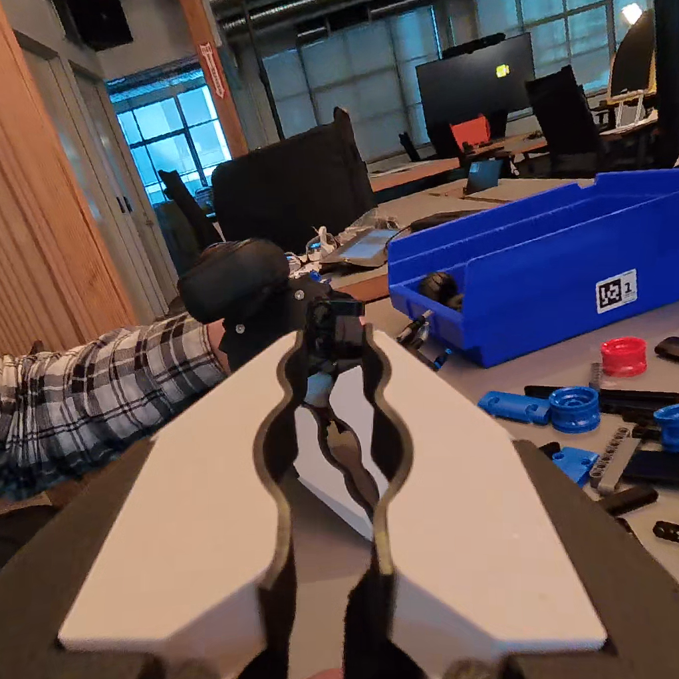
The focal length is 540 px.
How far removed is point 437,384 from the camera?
4.29 inches

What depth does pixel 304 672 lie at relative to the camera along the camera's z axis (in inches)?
9.10

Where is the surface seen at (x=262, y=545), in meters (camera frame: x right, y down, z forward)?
(-0.011, 0.029, 0.072)

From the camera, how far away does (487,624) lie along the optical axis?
62 millimetres

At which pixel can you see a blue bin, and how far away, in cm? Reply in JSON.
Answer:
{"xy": [561, 273], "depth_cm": 46.7}

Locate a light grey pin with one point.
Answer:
(318, 387)

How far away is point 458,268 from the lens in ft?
2.145

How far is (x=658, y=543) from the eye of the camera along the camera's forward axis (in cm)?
25.0

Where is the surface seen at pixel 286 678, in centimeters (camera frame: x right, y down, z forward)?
(-2.4, 15.5, 22.9)

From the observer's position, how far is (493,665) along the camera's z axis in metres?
0.059

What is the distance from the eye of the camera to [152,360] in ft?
1.263

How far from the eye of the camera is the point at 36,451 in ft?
1.299
